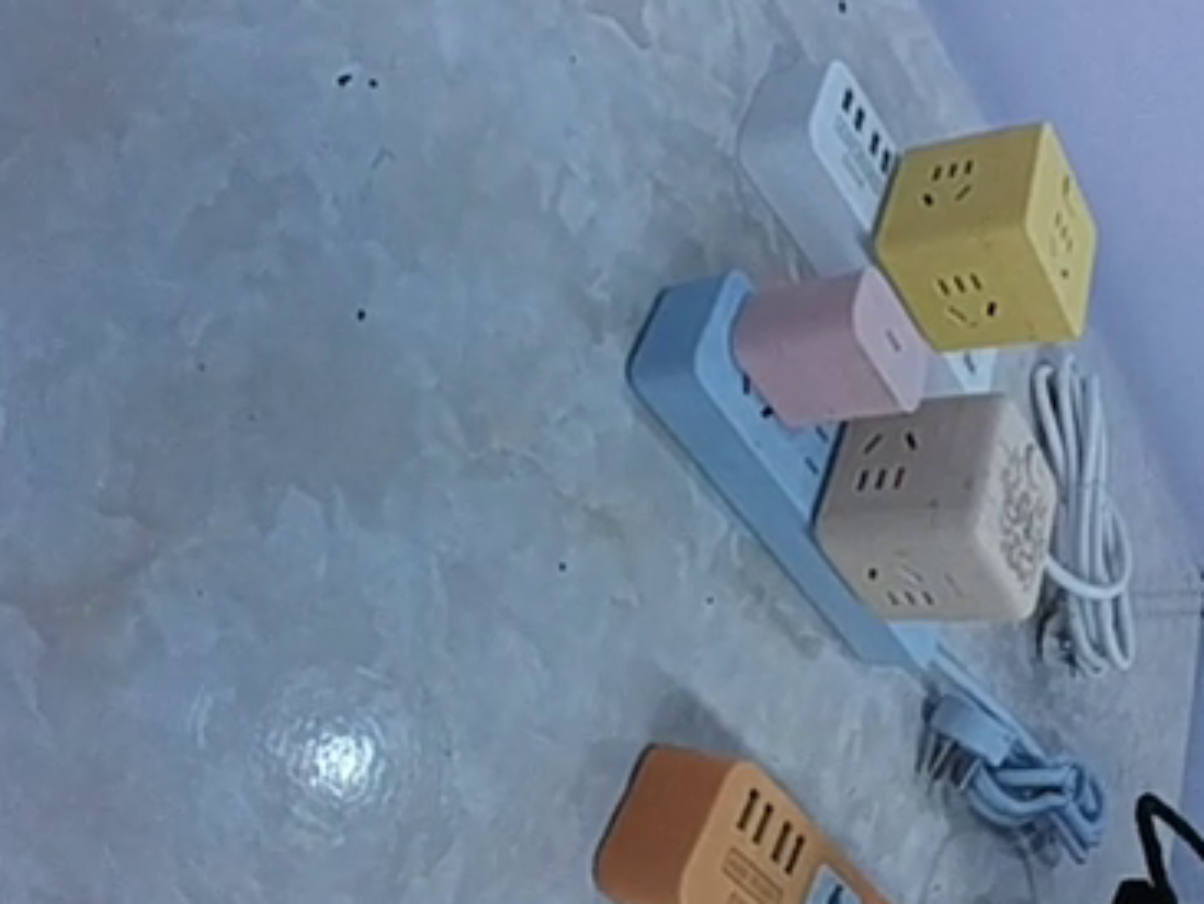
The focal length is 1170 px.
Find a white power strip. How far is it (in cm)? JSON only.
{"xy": [814, 142], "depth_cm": 38.2}
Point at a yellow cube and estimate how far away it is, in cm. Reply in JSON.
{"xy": [988, 225], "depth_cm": 37.3}
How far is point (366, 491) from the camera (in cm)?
26.4
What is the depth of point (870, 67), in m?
0.490
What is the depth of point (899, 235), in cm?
39.7
